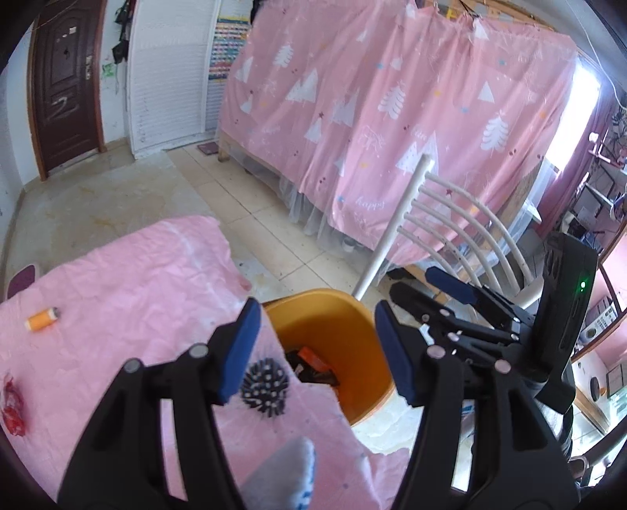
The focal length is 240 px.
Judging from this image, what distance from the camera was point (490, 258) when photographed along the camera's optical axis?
786 mm

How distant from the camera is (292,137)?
4.220 feet

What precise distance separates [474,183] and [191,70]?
2.305 meters

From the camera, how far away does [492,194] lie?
775mm

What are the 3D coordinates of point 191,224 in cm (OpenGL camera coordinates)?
(-16.2, 3.1, -28.3)

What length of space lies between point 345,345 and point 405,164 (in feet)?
2.834

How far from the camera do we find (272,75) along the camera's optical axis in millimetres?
1215

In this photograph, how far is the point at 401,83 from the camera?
2.894ft

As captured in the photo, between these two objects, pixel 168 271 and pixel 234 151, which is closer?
pixel 168 271

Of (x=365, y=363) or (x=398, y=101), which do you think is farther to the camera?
(x=398, y=101)

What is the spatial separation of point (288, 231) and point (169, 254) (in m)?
1.222

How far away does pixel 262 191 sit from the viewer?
1.673m

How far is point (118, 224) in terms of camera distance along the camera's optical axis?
1.138m

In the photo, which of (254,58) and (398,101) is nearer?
(398,101)

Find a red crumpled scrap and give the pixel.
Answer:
(12,400)

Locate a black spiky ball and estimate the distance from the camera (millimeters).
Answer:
[265, 387], 167 millimeters

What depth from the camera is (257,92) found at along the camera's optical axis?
1.304 metres

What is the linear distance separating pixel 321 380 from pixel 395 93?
45.79 inches

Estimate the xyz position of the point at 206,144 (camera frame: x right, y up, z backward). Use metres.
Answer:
(-1.076, 1.008, -2.026)
